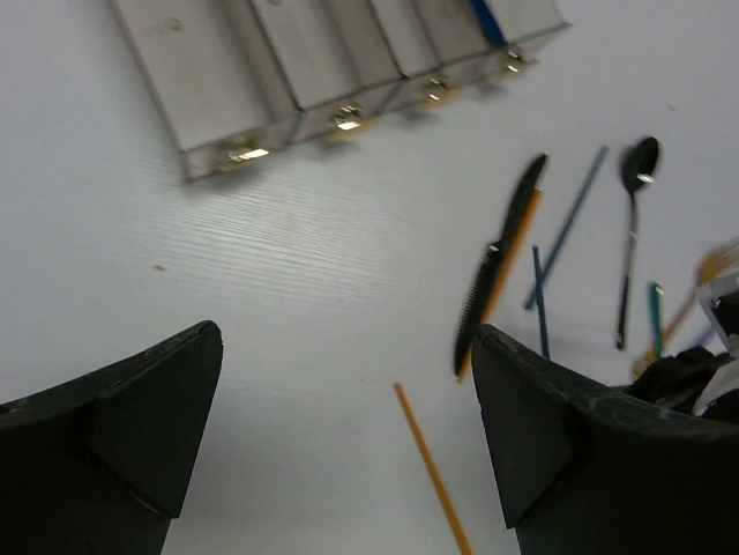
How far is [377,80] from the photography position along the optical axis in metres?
0.37

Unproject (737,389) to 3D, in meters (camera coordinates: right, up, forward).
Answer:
(0.209, -0.059, 0.249)

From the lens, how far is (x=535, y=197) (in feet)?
1.34

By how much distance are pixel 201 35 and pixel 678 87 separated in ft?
1.58

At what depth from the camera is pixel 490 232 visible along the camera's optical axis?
397 millimetres

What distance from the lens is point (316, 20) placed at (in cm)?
36.1

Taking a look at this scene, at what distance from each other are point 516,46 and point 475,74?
37 millimetres

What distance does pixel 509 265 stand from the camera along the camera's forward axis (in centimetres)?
39.9

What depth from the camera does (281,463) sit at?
0.33 metres

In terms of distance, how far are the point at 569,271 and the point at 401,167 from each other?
18.8 cm

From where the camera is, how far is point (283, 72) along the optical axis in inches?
13.73

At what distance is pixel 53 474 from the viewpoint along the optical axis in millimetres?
71

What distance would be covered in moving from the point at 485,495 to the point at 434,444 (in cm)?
6.6

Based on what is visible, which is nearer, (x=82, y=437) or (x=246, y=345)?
(x=82, y=437)

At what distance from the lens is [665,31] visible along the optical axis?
48.0cm

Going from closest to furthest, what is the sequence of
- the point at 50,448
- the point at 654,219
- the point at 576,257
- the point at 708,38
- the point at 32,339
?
the point at 50,448 < the point at 32,339 < the point at 576,257 < the point at 654,219 < the point at 708,38

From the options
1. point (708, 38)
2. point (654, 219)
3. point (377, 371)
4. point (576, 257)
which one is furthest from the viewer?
point (708, 38)

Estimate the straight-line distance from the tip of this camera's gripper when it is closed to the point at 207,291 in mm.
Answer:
202

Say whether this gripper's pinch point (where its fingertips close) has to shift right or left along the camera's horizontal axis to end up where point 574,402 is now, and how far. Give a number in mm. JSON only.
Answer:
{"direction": "right", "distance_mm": 43}

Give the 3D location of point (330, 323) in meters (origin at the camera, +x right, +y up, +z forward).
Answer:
(-0.023, -0.032, 0.348)

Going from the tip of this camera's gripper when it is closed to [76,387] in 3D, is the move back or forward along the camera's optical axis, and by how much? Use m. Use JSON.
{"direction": "back", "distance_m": 0.059}

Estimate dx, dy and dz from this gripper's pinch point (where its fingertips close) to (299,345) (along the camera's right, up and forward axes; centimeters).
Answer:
(-4.0, -3.0, 19.1)

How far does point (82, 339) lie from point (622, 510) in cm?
32.1

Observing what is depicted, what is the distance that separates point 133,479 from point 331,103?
25.9 cm

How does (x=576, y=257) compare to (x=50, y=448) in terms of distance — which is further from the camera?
(x=576, y=257)

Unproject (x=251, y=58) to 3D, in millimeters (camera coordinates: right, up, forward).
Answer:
(-83, 169, 342)

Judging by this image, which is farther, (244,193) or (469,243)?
(469,243)
